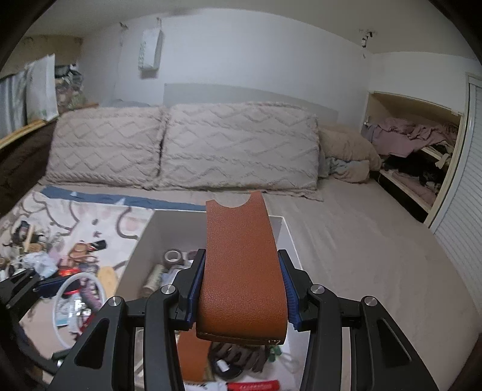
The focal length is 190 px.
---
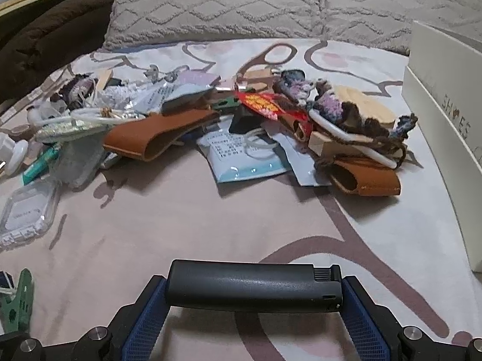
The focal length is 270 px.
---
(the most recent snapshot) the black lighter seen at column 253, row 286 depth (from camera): 4 inches
